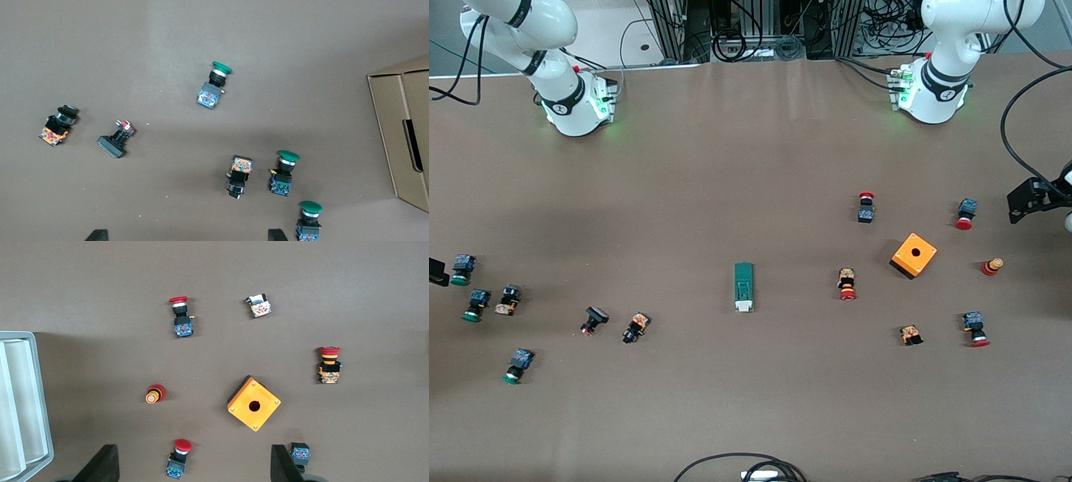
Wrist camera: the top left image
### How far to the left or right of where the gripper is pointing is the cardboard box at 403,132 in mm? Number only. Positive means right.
+336

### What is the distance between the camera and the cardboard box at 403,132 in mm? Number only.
439

